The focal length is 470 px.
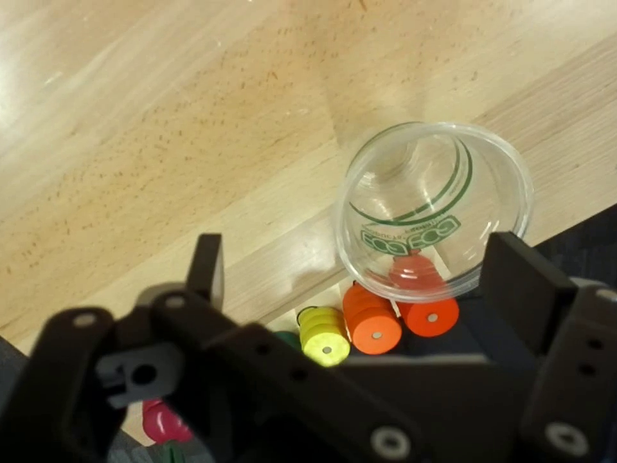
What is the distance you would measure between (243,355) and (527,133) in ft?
1.050

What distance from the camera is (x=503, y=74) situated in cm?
32.2

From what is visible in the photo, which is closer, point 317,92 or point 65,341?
point 65,341

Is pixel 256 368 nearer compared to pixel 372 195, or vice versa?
pixel 256 368

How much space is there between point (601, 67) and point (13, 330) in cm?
48.7

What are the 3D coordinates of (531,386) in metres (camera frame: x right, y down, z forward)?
(0.037, 0.026, 0.080)

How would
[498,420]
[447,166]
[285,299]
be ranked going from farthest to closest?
[285,299], [447,166], [498,420]

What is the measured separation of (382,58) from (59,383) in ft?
0.921

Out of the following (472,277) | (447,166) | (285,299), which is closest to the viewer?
(472,277)

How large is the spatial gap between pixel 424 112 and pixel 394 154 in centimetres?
3.3

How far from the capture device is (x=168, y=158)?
0.326 metres

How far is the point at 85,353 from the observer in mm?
91

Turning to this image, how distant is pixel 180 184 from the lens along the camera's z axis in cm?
33.6

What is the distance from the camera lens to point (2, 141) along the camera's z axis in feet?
1.022

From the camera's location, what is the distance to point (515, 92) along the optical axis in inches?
12.93

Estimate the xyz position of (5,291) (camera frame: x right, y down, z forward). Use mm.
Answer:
(-245, 49, 367)

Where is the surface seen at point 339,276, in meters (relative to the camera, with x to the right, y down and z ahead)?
(0.025, 0.036, 0.386)

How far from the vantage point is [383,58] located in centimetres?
30.8

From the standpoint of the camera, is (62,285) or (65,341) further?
(62,285)

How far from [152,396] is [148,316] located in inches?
0.83

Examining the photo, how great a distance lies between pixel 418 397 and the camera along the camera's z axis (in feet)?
0.284

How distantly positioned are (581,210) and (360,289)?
7.17 inches

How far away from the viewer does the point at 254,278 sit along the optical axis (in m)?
0.379
